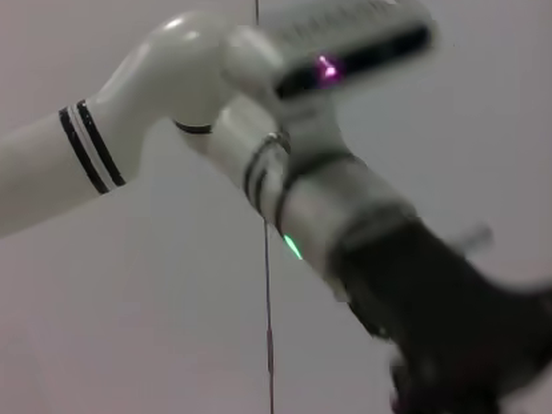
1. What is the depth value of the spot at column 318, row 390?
33.5 inches
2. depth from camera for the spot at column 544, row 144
34.3 inches
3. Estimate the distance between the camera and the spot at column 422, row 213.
33.7 inches
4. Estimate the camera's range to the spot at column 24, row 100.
32.0 inches
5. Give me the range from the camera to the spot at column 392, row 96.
33.5 inches
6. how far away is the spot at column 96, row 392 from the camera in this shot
32.5 inches
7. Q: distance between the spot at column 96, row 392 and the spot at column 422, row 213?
15.1 inches
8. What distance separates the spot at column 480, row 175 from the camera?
34.0 inches
